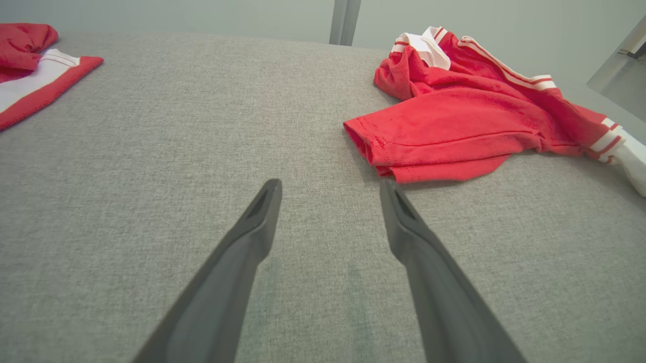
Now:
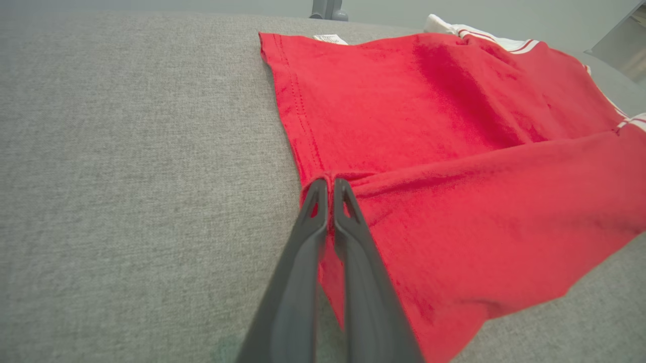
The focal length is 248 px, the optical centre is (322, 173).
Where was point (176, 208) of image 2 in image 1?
[226, 105]
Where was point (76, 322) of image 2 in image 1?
[171, 137]
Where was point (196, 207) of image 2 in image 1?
[236, 105]
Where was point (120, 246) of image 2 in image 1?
[196, 114]
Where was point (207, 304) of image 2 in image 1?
[237, 138]
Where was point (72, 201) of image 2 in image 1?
[173, 97]
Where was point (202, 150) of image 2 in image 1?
[242, 86]
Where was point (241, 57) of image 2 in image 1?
[269, 52]
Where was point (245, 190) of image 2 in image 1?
[263, 102]
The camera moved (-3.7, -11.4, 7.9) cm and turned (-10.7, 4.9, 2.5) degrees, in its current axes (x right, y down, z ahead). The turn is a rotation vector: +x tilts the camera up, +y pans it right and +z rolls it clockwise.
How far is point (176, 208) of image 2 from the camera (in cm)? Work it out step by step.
In image 1: (226, 105)
Lens distortion: small
Corrected for the turn = (226, 105) rotated by (10.7, -4.9, -2.5) degrees = (188, 53)
Shift in y = 53 - 208 = -155 px
Pixels from centre = 53 - 173 = -120 px
Depth = (focal length * move down - pixels from centre * move ahead) / shift = (248 * (-11.4) - (-120) * 7.9) / (-155) = (-2827.2 - (-948)) / (-155) = -1879.2 / (-155) = 12.1 cm
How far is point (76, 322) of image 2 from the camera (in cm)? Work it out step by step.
In image 1: (171, 137)
Lens distortion: too large to triangulate
Estimated depth ~ 8.9 cm
